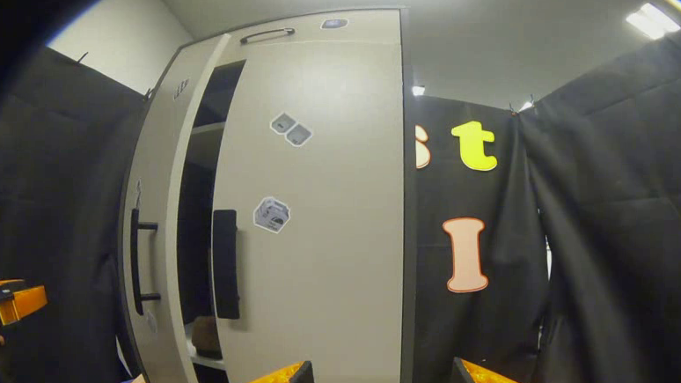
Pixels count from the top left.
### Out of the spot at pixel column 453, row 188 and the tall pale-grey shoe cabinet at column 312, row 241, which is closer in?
the tall pale-grey shoe cabinet at column 312, row 241

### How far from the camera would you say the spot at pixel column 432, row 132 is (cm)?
114.4 cm

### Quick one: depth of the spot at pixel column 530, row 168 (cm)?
99.9 cm

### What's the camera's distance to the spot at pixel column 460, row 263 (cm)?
92.2 cm

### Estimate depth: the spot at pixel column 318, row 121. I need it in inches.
14.2 in

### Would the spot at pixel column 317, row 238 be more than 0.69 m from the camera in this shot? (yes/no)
no

